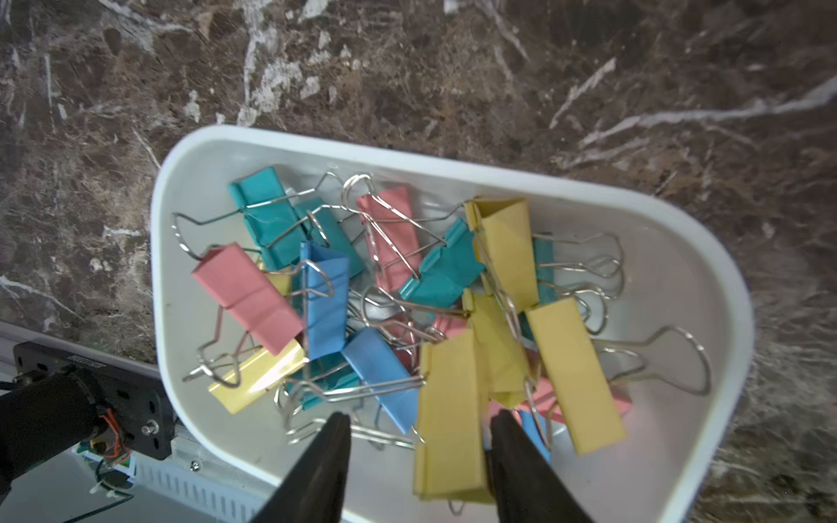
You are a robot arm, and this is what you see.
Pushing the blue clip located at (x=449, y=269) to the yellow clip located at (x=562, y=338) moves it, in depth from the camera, closer
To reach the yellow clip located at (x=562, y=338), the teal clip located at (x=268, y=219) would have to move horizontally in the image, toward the right.
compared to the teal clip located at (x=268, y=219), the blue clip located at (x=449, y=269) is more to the right in this shot.
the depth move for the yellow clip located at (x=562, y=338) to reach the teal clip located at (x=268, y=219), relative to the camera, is farther
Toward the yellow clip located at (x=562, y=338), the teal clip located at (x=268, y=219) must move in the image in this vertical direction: down.
